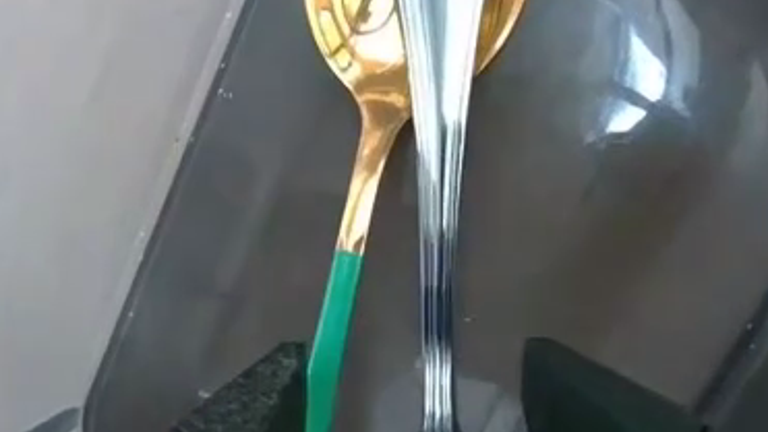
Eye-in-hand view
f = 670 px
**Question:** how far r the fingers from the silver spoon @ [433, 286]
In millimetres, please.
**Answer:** 29

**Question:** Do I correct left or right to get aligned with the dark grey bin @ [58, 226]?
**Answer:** left

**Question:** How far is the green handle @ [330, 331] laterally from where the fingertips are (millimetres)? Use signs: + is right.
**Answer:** -15

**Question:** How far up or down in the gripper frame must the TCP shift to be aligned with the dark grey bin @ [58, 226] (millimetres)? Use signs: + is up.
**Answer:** 7

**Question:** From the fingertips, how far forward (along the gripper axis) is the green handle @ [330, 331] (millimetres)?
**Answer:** 33

